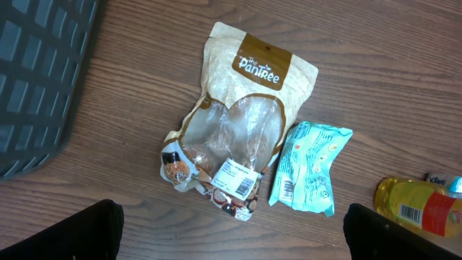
Suppose the yellow bottle at (419, 206) gets packed so it sits right over the teal packet at (310, 170). In the photo, does the yellow bottle at (419, 206) move right or left? left
In a horizontally flipped copy of this photo, which side of the teal packet at (310, 170) would the yellow bottle at (419, 206) be on: right or left? left
